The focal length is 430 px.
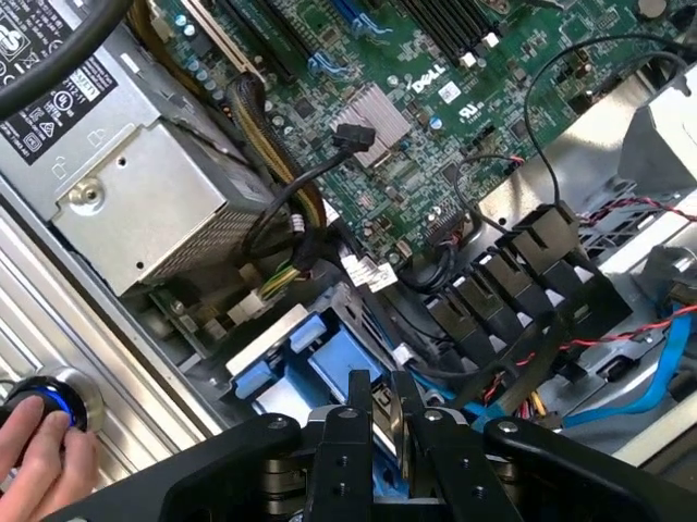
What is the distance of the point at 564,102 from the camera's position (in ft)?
1.022

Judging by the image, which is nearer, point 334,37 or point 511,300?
point 511,300

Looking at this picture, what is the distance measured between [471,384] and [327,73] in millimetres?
240

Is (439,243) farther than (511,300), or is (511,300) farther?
(439,243)

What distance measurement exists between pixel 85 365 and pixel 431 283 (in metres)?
0.295

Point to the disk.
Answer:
(284, 370)

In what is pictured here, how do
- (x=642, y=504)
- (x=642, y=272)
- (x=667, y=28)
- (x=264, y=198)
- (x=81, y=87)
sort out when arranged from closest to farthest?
1. (x=642, y=504)
2. (x=81, y=87)
3. (x=642, y=272)
4. (x=264, y=198)
5. (x=667, y=28)

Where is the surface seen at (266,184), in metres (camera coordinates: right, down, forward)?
(-0.063, -0.063, 0.332)

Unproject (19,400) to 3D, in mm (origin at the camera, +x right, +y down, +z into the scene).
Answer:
(-253, 104, 326)

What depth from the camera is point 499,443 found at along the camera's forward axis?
9.9 cm

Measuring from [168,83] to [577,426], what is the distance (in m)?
0.304

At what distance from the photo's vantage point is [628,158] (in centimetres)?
26.7

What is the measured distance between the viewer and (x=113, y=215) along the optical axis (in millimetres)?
177

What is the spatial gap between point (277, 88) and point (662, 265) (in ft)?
0.874

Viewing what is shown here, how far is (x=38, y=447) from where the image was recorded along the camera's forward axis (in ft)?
0.989

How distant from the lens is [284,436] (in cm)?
9.7

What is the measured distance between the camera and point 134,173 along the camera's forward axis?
0.175 meters

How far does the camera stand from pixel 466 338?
0.816 ft
